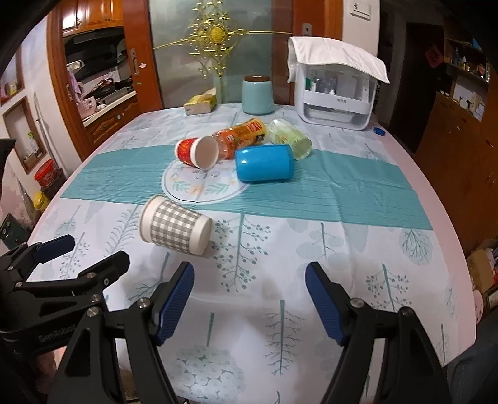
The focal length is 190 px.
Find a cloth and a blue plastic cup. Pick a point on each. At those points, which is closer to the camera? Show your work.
Cloth: pixel (249, 338), depth ~ 18.1 cm
Blue plastic cup: pixel (268, 162), depth ~ 31.5 cm
Compare the depths: 18.1 < 31.5
Answer: cloth
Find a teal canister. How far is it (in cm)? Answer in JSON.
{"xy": [256, 87], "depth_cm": 51.1}
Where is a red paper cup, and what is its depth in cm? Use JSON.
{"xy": [196, 152], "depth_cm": 33.6}
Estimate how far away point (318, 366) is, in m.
0.15
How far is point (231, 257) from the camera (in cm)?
25.3
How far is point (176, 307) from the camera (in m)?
0.09
